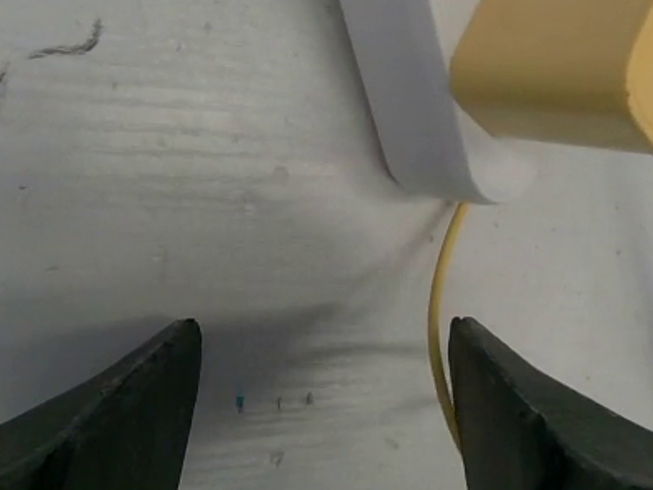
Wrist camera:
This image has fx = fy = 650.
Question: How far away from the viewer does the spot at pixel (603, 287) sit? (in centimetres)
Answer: 21.1 cm from the camera.

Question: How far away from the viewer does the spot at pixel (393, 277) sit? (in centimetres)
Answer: 17.7 cm from the camera.

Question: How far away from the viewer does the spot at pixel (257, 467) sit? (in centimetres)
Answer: 16.6 cm from the camera.

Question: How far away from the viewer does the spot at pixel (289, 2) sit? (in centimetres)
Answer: 15.6 cm from the camera.

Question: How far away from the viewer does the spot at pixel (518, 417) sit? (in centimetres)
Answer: 9.1 cm from the camera.

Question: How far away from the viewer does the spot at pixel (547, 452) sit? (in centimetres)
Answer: 7.9 cm from the camera.

